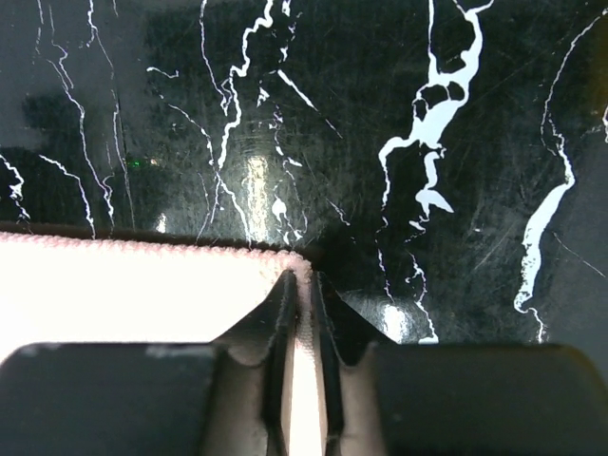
Measured from the camera, the surface at 82,65 is 146 mm away.
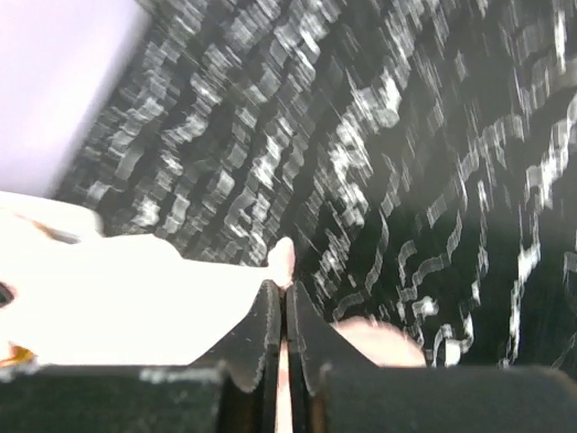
Measured from the camera, the surface at 91,119 is 783 mm away.
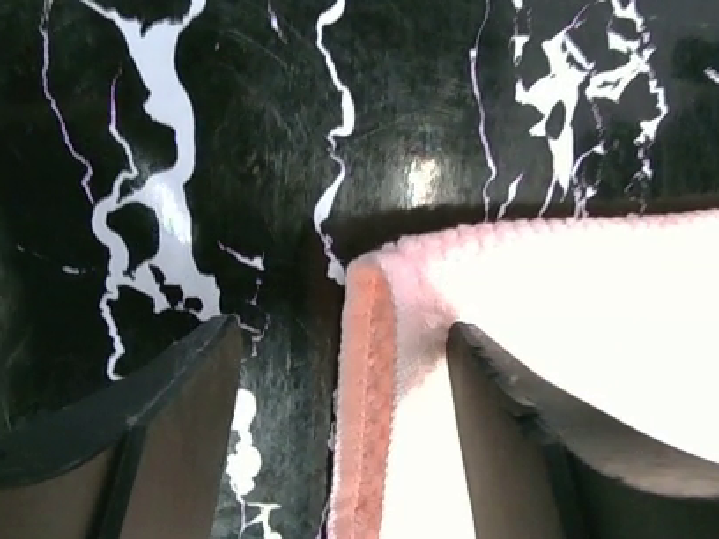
Measured from the camera, the surface at 533,74 is 168 mm away.
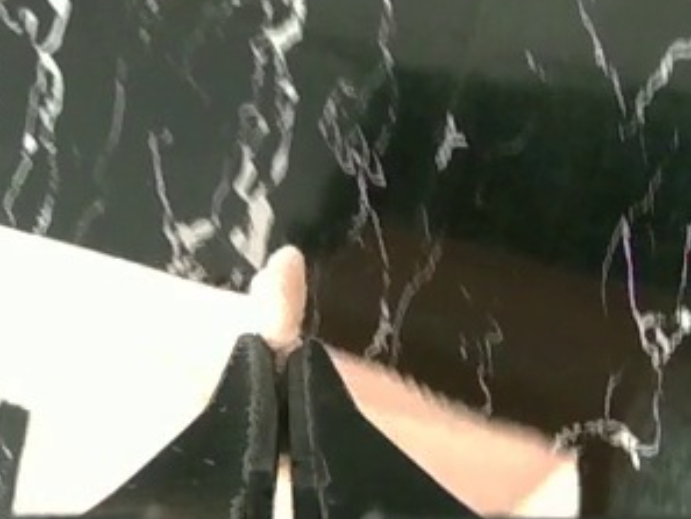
Measured from the camera, the surface at 233,468 is 90 mm away.
